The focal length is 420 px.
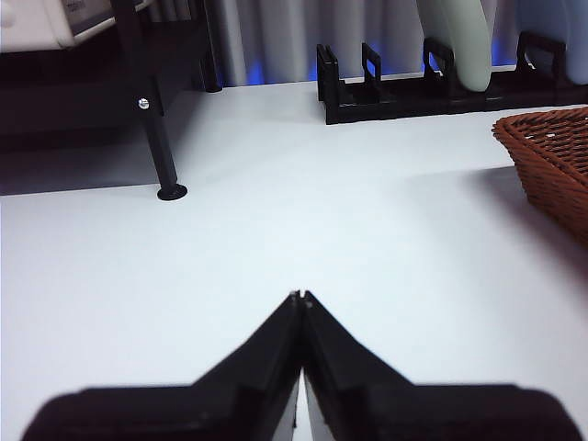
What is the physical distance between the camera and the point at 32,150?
0.537 m

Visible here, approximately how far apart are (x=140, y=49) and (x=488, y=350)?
13.01 inches

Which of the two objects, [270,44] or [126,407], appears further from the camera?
[270,44]

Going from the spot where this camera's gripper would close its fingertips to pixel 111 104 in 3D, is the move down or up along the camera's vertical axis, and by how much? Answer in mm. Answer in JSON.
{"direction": "up", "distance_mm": 124}

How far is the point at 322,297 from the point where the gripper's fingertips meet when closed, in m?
0.153

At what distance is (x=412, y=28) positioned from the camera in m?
0.710

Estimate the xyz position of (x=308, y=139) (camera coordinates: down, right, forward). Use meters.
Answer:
(-0.102, 0.009, 0.517)

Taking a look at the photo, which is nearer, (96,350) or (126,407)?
(126,407)

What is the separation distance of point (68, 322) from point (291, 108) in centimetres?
43.9

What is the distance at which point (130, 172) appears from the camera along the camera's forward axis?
18.29 inches

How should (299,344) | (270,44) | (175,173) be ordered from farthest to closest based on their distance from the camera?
(270,44)
(175,173)
(299,344)

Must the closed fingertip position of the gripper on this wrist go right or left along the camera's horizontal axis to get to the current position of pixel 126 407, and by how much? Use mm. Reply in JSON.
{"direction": "left", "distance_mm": 22}

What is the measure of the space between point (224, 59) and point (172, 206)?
408 mm

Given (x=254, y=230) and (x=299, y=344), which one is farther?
(x=254, y=230)

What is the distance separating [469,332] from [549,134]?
0.697 feet

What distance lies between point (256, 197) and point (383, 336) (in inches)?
7.82

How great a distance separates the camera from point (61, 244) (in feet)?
1.156

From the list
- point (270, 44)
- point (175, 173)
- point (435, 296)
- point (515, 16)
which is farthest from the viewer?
point (270, 44)

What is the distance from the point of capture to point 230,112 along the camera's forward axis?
0.620 m

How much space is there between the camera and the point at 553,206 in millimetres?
329

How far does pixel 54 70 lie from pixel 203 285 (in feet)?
0.798

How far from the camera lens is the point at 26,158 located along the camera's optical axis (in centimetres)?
51.4

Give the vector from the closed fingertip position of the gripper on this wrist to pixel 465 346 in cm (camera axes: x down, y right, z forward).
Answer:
(4.6, 9.5, 11.0)

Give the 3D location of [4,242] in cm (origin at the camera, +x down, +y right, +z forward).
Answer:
(1.8, -25.6, 36.1)

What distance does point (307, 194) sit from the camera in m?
0.404

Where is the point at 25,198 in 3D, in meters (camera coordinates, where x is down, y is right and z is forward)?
(-0.023, -0.280, 0.425)

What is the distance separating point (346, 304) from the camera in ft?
0.905
